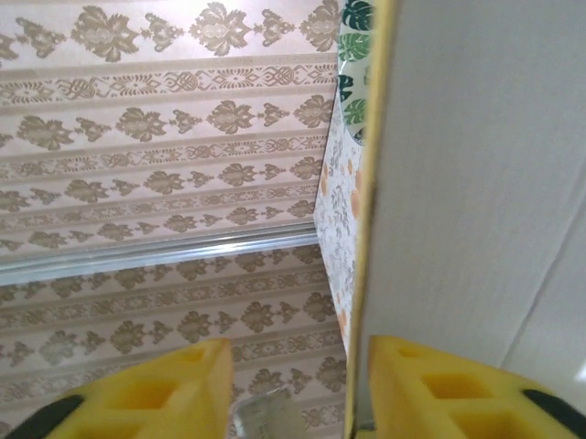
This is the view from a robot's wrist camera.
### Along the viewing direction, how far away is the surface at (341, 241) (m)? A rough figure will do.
Approximately 0.60 meters.

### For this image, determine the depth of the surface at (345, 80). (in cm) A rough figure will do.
33 centimeters.

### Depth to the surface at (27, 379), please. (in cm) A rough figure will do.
I'd estimate 69 centimeters.

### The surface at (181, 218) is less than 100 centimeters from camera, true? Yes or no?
Yes

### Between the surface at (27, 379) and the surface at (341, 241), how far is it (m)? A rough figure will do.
Looks like 0.67 meters.

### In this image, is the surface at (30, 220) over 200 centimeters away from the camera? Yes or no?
No

